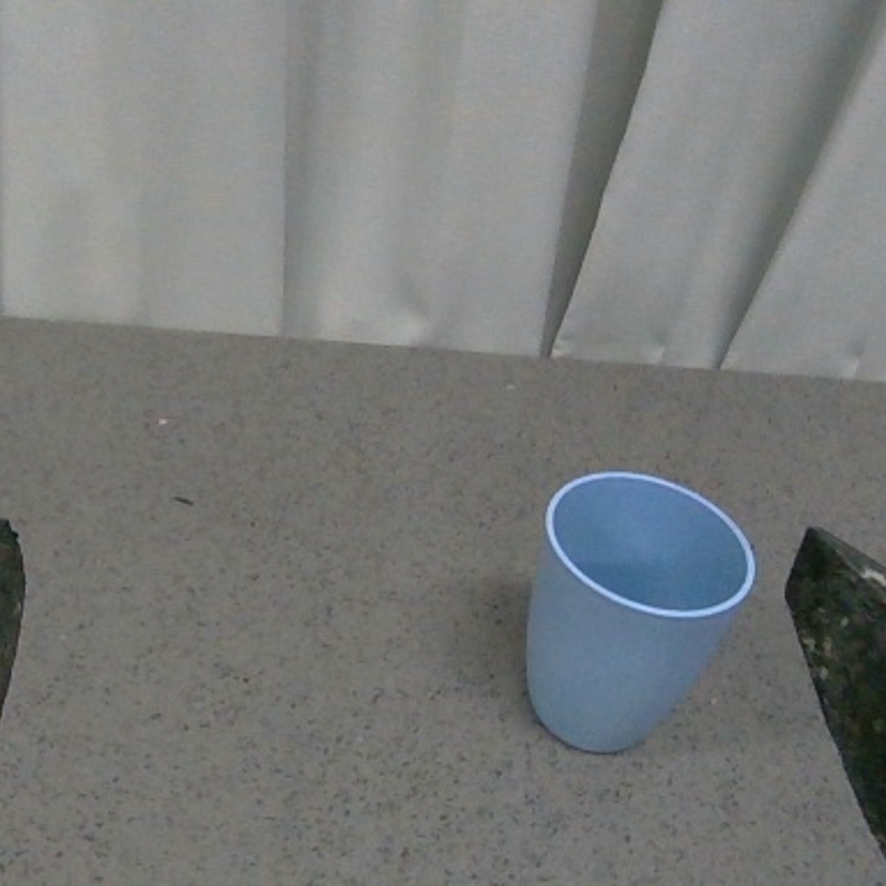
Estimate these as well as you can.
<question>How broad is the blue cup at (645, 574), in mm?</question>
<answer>about 73 mm</answer>
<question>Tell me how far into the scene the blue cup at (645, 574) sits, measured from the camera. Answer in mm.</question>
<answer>about 400 mm</answer>
